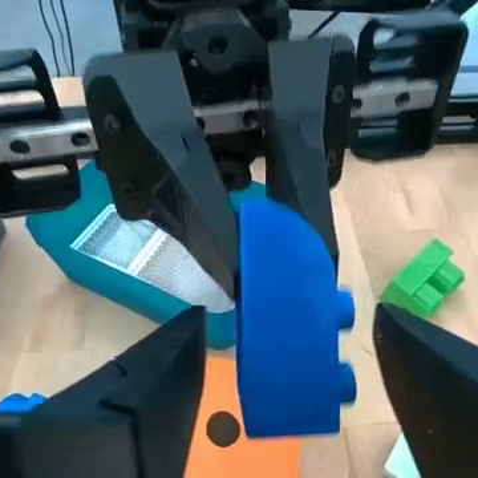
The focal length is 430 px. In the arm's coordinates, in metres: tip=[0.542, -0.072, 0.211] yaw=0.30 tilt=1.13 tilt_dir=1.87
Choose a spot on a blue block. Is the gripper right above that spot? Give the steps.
Blue block: at (295, 380)
Going straight down, the gripper lands at: (287, 318)
Offset right in the picture ~ -0.001 m
Offset up in the picture ~ -0.024 m
Picture right, in the arm's axes = (cos(yaw), sin(yaw)) = (cos(0.30), sin(0.30)) = (0.955, 0.296)
Picture up, in the arm's axes = (-sin(yaw), cos(yaw)) = (-0.296, 0.955)
Move = offset right * picture right + offset up * picture up = -0.001 * (0.955, 0.296) + (-0.024) * (-0.296, 0.955) = (0.006, -0.023) m
New position = tip + move = (0.542, -0.072) + (0.006, -0.023) = (0.548, -0.095) m
Length of the move = sqrt(0.006**2 + (-0.023)**2) = 0.024 m
Lined up (within 0.02 m)? 0.024 >= 0.02, so no
